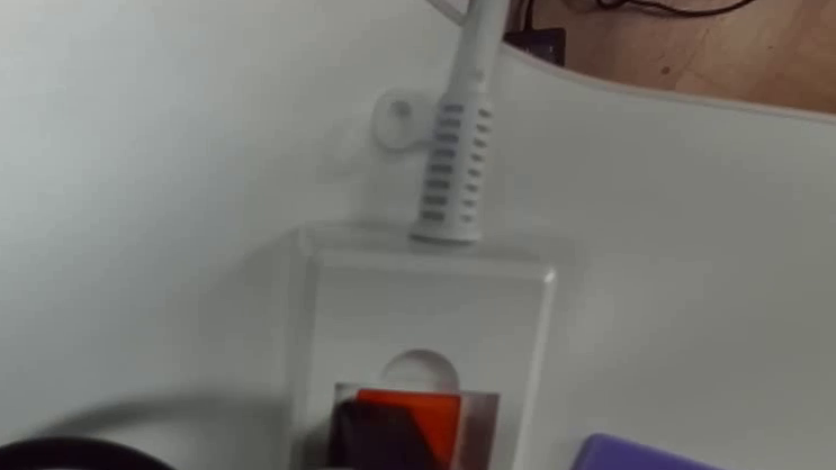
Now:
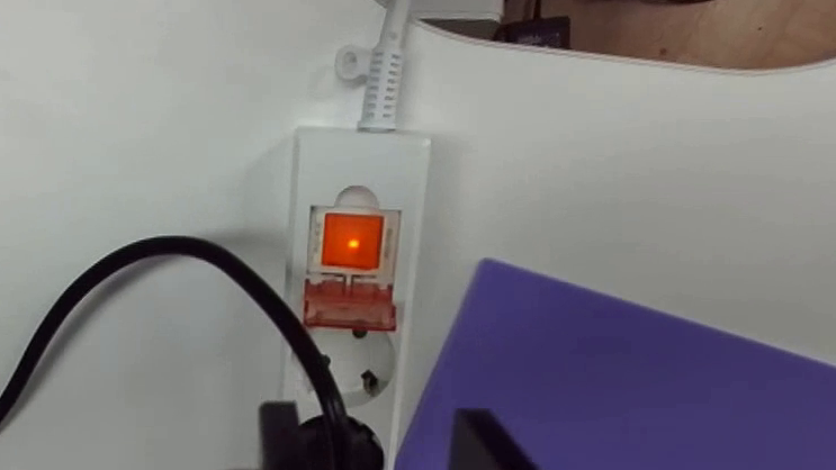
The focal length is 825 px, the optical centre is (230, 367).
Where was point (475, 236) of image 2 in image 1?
[584, 397]
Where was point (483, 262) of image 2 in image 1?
[591, 441]
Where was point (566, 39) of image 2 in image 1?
[561, 55]
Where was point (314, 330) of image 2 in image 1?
out of view
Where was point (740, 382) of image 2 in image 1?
out of view
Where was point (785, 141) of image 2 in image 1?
out of view
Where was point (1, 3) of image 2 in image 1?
out of view
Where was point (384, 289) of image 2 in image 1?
out of view
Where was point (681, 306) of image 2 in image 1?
out of view
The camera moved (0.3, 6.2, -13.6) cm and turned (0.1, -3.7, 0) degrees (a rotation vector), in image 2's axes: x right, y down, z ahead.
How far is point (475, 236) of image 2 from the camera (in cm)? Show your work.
Same point in image 1: (584, 397)
Lens distortion: small
Without the rotation = (584, 397) rotated by (-0.1, 3.7, 0) degrees = (649, 399)
Disparity in x = 649 - 475 = 174 px
Pixels from centre = 649 - 230 = 419 px
Depth = (focal length * move right - pixels from centre * move ahead) / disparity = (825 * 0.3 - 419 * (-13.6)) / 174 = (247.5 - (-5698.4)) / 174 = 5945.9 / 174 = 34.2 cm
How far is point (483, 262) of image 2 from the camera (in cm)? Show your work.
Same point in image 1: (591, 441)
Lens distortion: small
Without the rotation = (591, 441) rotated by (-0.1, 3.7, 0) degrees = (656, 445)
Disparity in y = 445 - 262 = 183 px
Pixels from centre = 445 - 367 = 78 px
Depth = (focal length * move down - pixels from centre * move ahead) / disparity = (825 * 6.2 - 78 * (-13.6)) / 183 = (5115 - (-1060.8)) / 183 = 6175.8 / 183 = 33.7 cm
